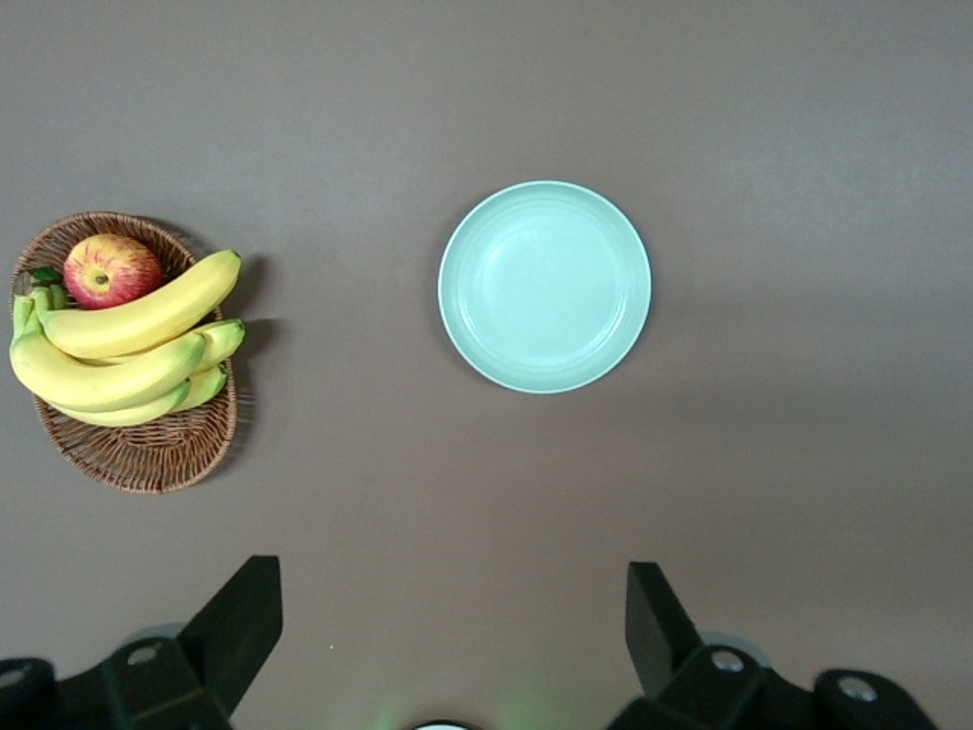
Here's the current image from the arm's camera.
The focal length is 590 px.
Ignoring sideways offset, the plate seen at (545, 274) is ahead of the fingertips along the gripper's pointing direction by 0.420m.
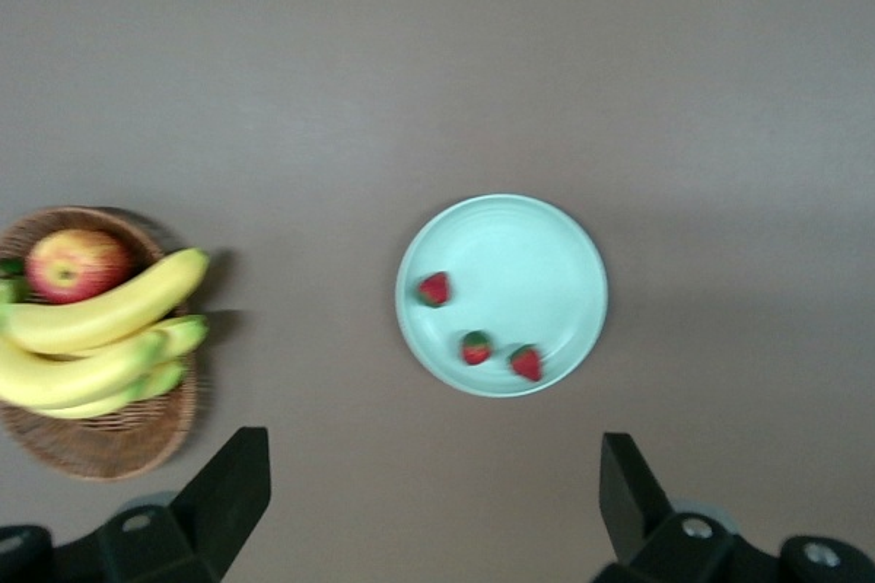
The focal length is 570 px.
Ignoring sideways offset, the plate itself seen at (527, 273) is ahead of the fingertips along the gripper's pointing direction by 0.400m.
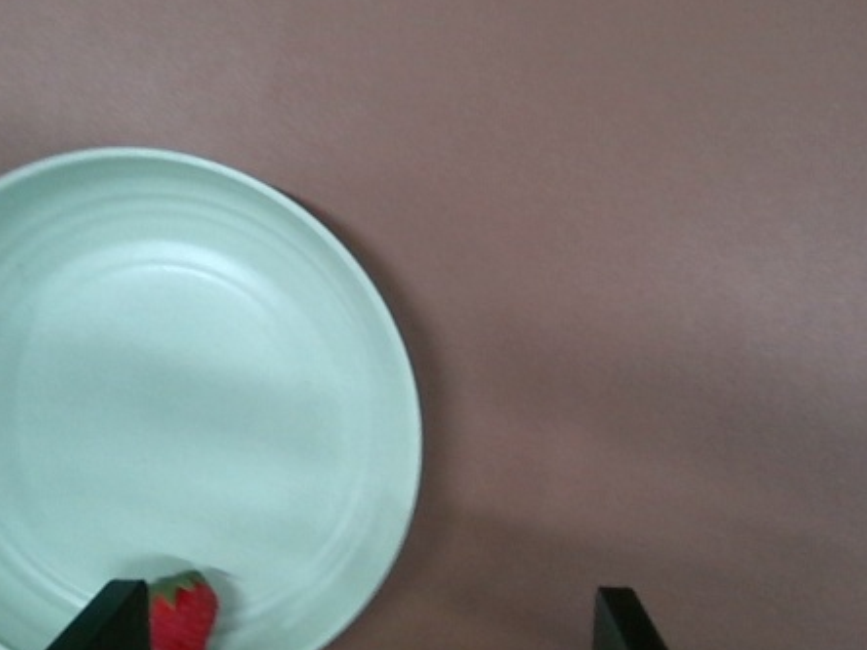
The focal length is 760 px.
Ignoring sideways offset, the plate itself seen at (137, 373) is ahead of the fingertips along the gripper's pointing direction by 0.125m.
